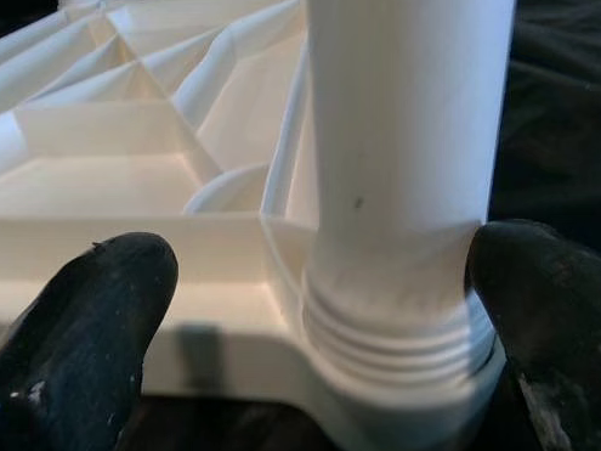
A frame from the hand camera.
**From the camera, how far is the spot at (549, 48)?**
The camera is 30.6cm from the spot at (549, 48).

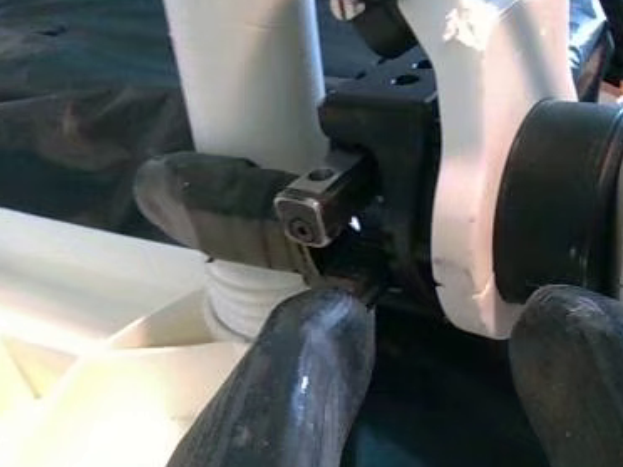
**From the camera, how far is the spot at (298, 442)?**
The camera is 6.2cm from the spot at (298, 442).

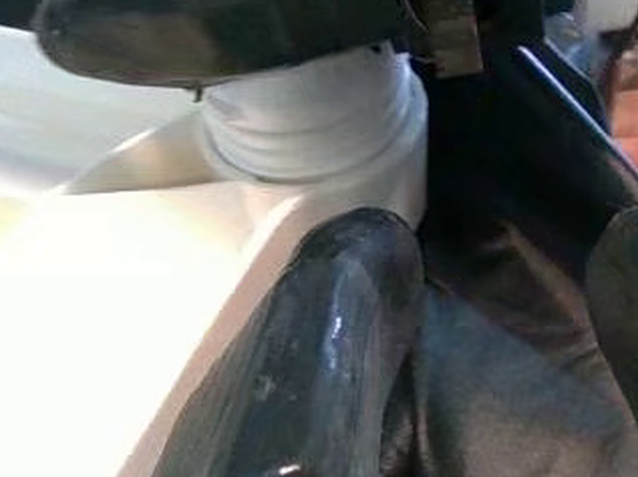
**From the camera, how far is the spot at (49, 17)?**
The camera is 13.2cm from the spot at (49, 17).

